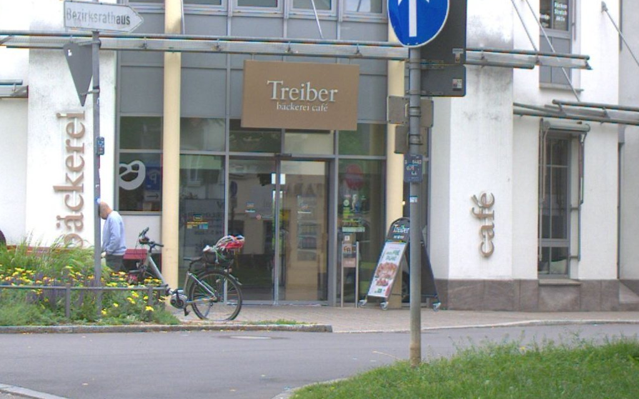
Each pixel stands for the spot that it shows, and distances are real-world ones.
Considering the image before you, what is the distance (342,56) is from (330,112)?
4.76 ft

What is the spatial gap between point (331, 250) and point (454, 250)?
221 centimetres

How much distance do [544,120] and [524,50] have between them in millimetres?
1323

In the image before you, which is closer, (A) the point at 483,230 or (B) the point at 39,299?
(B) the point at 39,299

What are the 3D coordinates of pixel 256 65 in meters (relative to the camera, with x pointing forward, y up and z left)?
(32.77, 2.03, 0.96)

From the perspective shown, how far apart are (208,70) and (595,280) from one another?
7892mm

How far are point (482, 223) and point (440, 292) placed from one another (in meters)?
1.42

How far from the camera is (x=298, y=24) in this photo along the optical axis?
108 ft

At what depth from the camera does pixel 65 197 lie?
3186 centimetres

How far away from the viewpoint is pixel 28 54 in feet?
106

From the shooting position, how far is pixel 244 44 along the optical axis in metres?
30.8

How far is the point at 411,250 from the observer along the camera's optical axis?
107ft

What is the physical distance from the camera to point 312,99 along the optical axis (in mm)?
32399

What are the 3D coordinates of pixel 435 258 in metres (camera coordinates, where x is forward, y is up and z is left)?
(33.00, -0.89, -1.78)

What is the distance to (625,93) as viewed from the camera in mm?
36719

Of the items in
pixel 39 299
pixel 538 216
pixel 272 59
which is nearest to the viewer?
pixel 39 299

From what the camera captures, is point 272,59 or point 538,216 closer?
point 272,59

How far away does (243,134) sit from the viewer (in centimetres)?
3261

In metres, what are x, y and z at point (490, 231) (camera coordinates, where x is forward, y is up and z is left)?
(33.90, -0.50, -2.69)

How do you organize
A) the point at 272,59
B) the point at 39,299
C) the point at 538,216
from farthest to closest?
1. the point at 538,216
2. the point at 272,59
3. the point at 39,299

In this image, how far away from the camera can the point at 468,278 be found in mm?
33603

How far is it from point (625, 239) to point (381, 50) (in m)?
7.40
